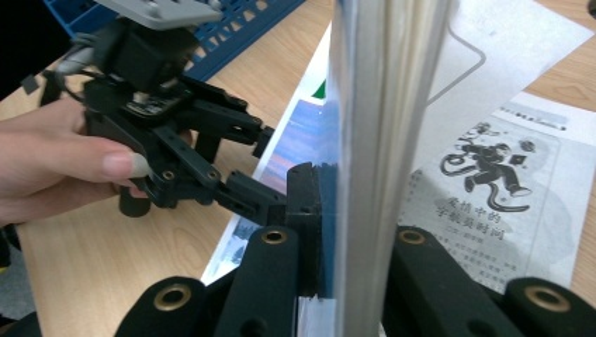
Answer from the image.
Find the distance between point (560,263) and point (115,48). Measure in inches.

Around 11 inches.

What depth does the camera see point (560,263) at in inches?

Roughly 7 inches from the viewpoint.

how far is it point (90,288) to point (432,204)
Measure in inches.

I'd say 11 inches.

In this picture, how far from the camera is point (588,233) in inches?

Roughly 7 inches from the viewpoint.

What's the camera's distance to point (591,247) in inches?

Point (591,247) sits about 7 inches away.

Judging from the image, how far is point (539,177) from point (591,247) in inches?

Just about 2 inches.

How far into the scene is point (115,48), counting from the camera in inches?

Around 6 inches.

